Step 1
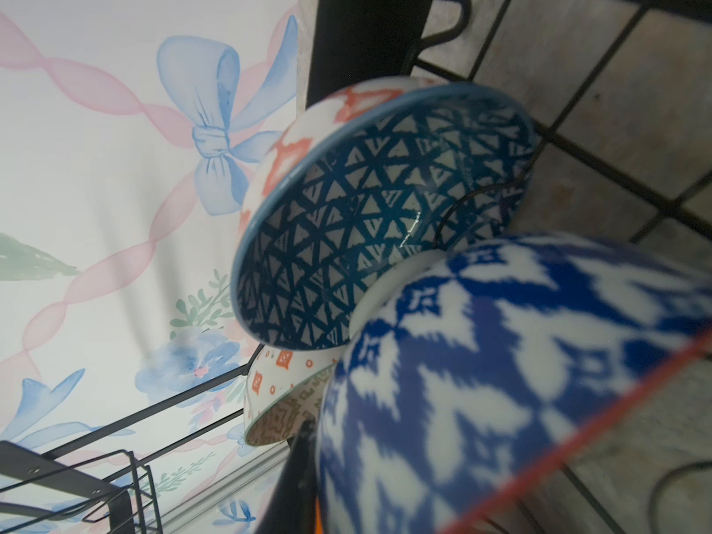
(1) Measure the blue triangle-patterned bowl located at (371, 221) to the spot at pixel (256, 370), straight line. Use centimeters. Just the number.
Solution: 11.2
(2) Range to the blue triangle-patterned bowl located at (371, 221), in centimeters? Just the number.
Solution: 13.7
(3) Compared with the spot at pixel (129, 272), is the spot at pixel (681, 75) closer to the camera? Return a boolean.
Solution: True
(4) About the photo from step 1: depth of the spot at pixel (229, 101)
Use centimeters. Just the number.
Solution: 25.1
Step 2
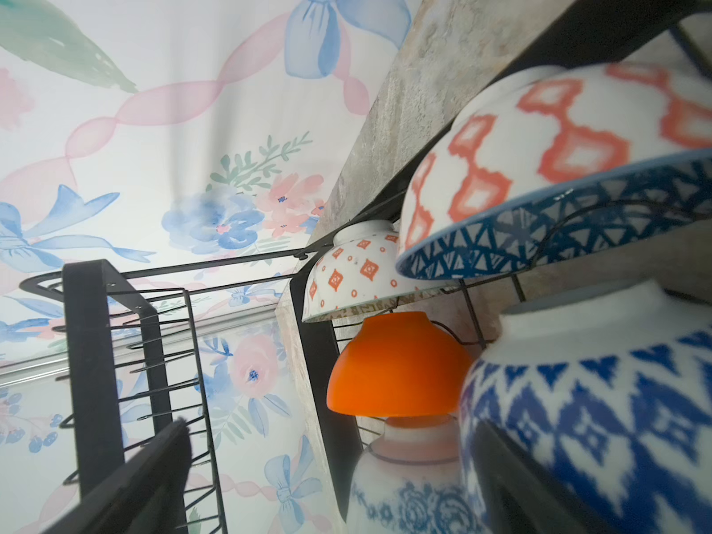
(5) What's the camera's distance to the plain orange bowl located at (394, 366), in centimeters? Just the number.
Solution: 18.4
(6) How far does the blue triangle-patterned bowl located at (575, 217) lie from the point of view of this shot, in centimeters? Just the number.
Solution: 15.9
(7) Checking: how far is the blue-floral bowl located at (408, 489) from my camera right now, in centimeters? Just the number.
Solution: 17.4
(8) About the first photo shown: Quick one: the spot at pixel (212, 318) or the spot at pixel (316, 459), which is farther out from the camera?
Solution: spot at pixel (212, 318)
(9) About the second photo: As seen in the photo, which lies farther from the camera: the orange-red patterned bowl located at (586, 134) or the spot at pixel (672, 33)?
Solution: spot at pixel (672, 33)
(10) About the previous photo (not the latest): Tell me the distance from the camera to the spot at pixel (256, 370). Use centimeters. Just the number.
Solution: 17.8
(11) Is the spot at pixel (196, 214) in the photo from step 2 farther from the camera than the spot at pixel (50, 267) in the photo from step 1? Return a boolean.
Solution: True
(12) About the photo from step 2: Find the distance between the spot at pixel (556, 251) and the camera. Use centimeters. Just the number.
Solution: 16.9
